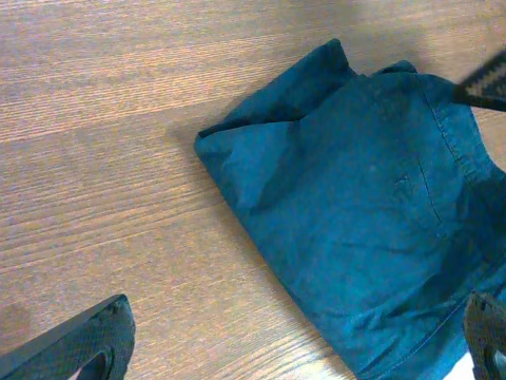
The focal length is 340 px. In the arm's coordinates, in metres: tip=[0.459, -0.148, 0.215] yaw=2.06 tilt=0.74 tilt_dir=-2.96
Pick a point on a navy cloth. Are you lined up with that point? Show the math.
Navy cloth: pixel (392, 225)
Going straight down, the gripper lands at: (234, 286)
Gap right in the picture ≈ 0.152 m
Gap up in the picture ≈ 0.060 m
Picture right, in the arm's axes = (cos(yaw), sin(yaw)) = (cos(2.06), sin(2.06)) = (-0.470, 0.883)
Picture up, in the arm's axes = (-sin(yaw), cos(yaw)) = (-0.883, -0.470)
Move = gap right · picture right + gap up · picture up = 0.152 · (-0.470, 0.883) + 0.060 · (-0.883, -0.470) = (-0.124, 0.106) m
Goal = tip + move = (0.459, -0.148) + (-0.124, 0.106) = (0.335, -0.042) m
Length of the move = √((-0.124)² + 0.106²) = 0.163 m
Lined up (within 0.02 m)? 0.163 ≥ 0.02, so no
